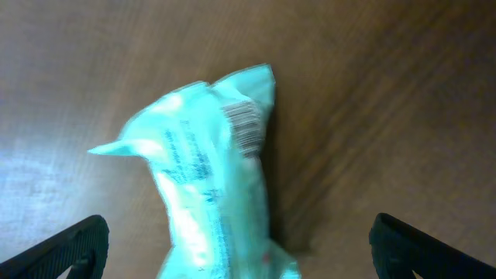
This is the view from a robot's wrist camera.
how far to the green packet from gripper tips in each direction 0.020 m left; 0.032 m up; 0.018 m forward
